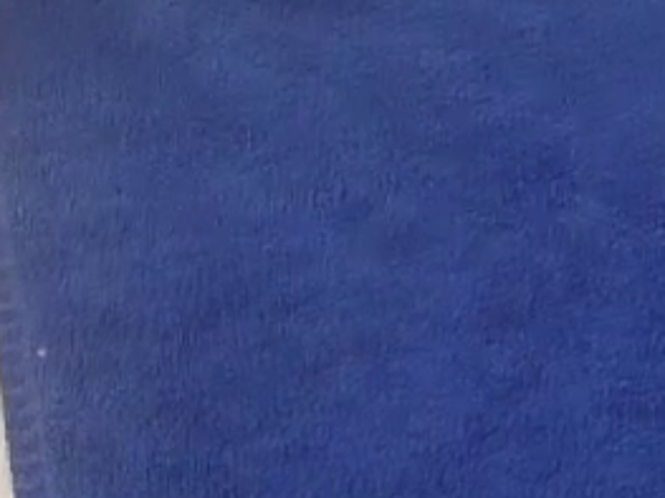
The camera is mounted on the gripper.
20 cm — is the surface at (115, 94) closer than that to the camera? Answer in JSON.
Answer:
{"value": false}
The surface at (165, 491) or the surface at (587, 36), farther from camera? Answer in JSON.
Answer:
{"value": "surface at (587, 36)"}
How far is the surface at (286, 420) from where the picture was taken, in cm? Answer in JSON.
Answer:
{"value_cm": 23.4}
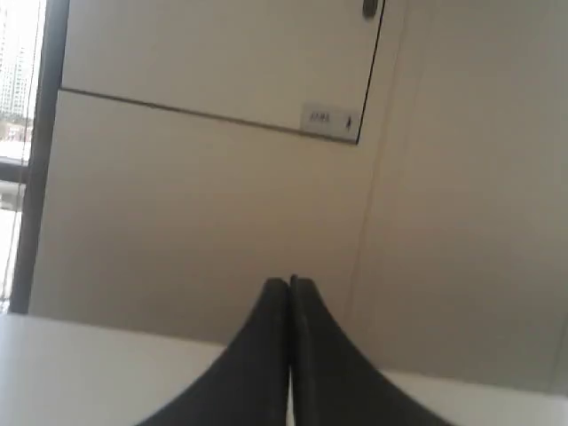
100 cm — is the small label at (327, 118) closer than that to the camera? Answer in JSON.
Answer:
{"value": true}
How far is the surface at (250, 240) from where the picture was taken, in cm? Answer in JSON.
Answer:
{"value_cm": 81.1}
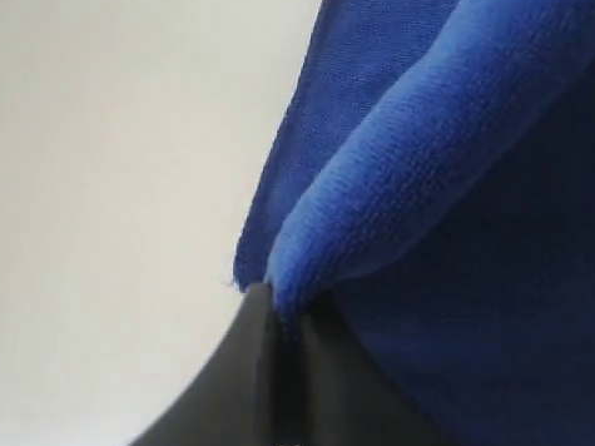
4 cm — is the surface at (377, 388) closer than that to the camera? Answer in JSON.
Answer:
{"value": false}
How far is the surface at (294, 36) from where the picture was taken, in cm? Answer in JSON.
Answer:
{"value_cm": 24.9}
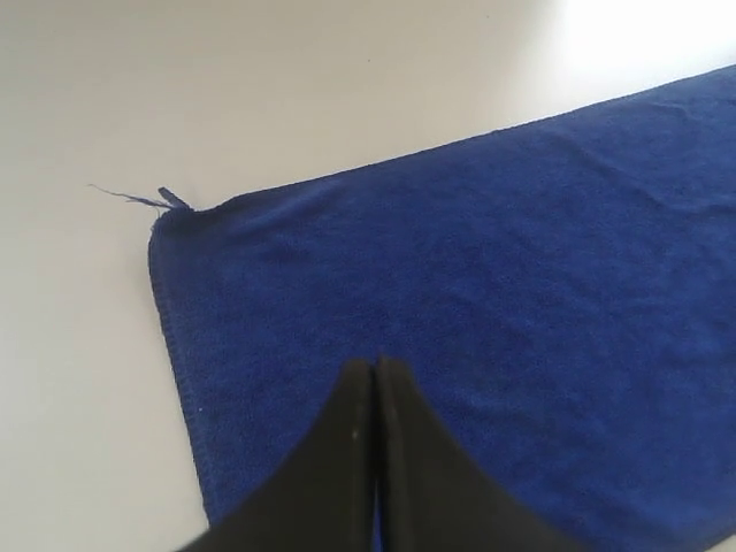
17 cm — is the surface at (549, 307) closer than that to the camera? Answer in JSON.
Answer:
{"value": false}
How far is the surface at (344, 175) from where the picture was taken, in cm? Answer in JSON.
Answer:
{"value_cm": 38.5}
